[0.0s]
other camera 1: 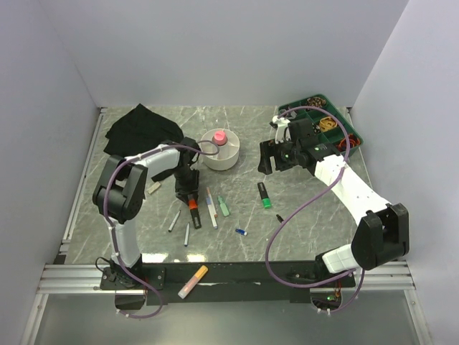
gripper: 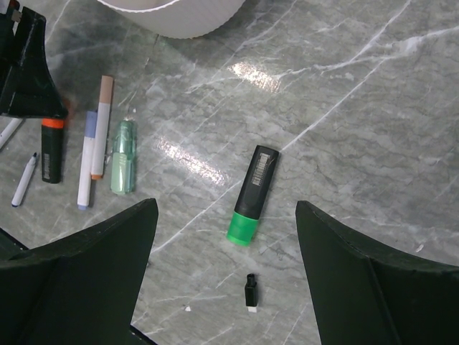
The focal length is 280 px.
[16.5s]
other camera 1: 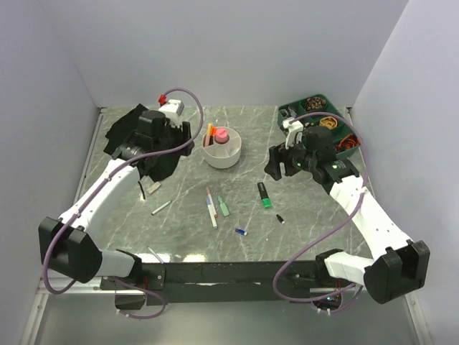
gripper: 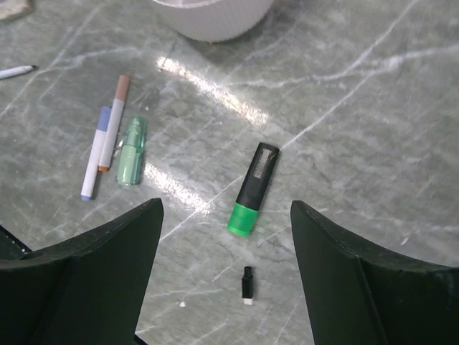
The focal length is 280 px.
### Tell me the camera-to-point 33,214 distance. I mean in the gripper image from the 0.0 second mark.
About 387 millimetres

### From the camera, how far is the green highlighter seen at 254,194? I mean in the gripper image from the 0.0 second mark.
About 285 millimetres

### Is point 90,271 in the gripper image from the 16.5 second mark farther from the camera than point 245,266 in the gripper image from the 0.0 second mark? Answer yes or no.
No

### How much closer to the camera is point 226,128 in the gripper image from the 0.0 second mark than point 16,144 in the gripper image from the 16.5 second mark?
96 millimetres

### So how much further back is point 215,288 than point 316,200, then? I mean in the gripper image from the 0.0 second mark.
About 44 millimetres

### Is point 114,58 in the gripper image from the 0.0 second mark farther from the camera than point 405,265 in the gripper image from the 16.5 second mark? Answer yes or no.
Yes

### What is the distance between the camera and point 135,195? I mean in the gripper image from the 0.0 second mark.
About 339 millimetres

